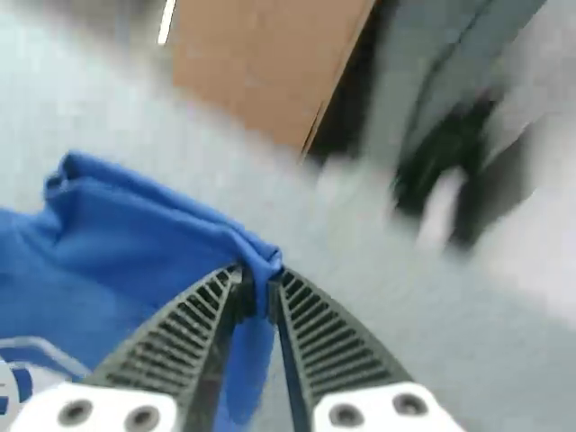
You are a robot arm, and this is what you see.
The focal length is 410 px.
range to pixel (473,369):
16.0 inches
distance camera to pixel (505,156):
55.2 inches
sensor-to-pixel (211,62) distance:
47.2 inches
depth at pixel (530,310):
18.1 inches
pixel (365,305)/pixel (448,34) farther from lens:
pixel (448,34)
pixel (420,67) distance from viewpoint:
42.8 inches
